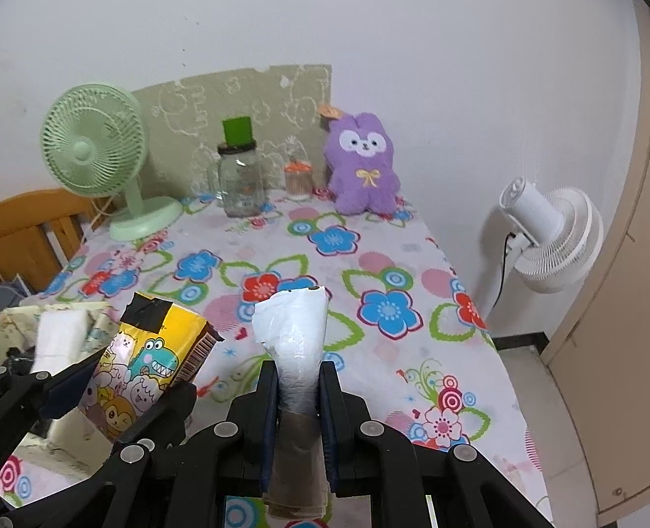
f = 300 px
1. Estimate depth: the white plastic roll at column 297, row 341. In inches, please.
4.4in
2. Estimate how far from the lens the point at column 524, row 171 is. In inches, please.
26.8in
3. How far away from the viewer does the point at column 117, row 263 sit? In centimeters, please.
44.5cm
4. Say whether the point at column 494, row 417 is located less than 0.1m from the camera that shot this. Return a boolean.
False
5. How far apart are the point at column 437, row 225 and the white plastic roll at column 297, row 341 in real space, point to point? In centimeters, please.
74.4cm
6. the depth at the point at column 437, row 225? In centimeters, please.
77.3cm
